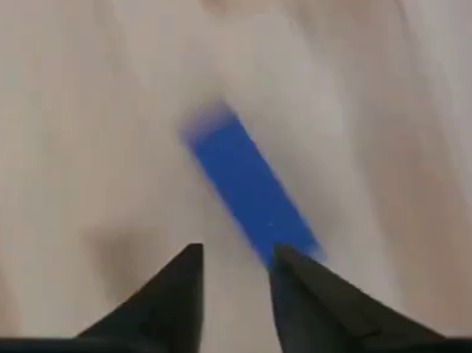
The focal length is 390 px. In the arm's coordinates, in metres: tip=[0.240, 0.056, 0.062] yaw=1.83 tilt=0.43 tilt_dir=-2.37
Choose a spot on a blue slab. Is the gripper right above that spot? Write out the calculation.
Blue slab: at (250, 198)
Spot straight below the gripper: (257, 235)
Error right in the picture ≈ -0.003 m
Error up in the picture ≈ 0.016 m
Picture right, in the arm's axes = (cos(yaw), sin(yaw)) = (cos(1.83), sin(1.83)) = (-0.256, 0.967)
Picture up, in the arm's axes = (-sin(yaw), cos(yaw)) = (-0.967, -0.256)
Move = error right × picture right + error up × picture up = -0.003 × (-0.256, 0.967) + 0.016 × (-0.967, -0.256) = (-0.015, -0.007) m
Goal = tip + move = (0.240, 0.056) + (-0.015, -0.007) = (0.225, 0.049) m
Length of the move = √((-0.015)² + (-0.007)²) = 0.017 m
Lined up (within 0.02 m)? 0.017 < 0.02, so yes
